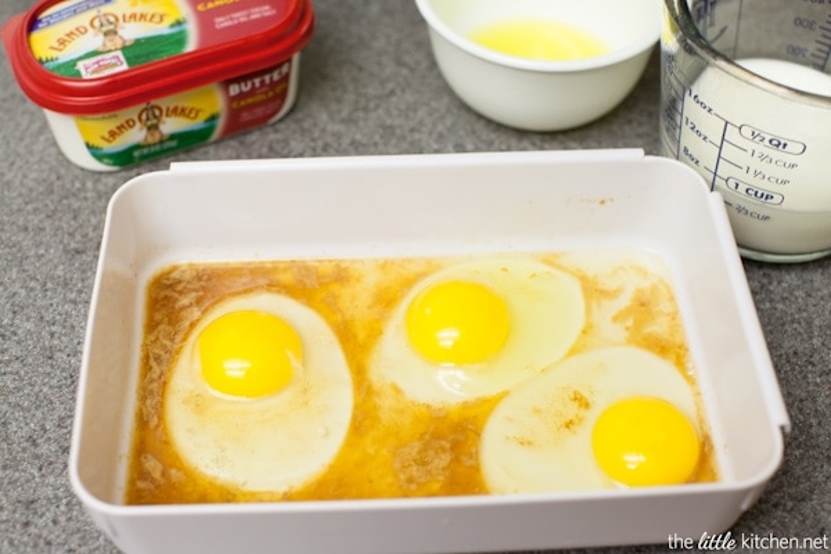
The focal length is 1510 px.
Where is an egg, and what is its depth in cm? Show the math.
Position in the image: (593, 427)
Edge pixels: (479, 449), (695, 407)
Size in pixels = sqrt((695 - 479)^2 + (449 - 407)^2) = 220 px
True size ≈ 8.2 cm
Distance from the camera = focal length * true size / size in pixels = 1510 * 8.2 / 220 = 56.3 cm
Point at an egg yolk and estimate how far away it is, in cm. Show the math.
Position in the image: (646, 442)
Edge pixels: (593, 431), (698, 454)
Size in pixels = sqrt((698 - 593)^2 + (454 - 431)^2) = 107 px
True size ≈ 3.9 cm
Distance from the camera = focal length * true size / size in pixels = 1510 * 3.9 / 107 = 55.0 cm
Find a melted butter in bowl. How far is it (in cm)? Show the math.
Position in the image: (539, 39)
Edge pixels: (470, 33), (608, 47)
Size in pixels = sqrt((608 - 470)^2 + (47 - 33)^2) = 139 px
True size ≈ 6.4 cm
Distance from the camera = focal length * true size / size in pixels = 1510 * 6.4 / 139 = 69.5 cm
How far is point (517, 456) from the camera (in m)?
0.559
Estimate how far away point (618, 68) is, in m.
0.634
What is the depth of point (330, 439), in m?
0.564
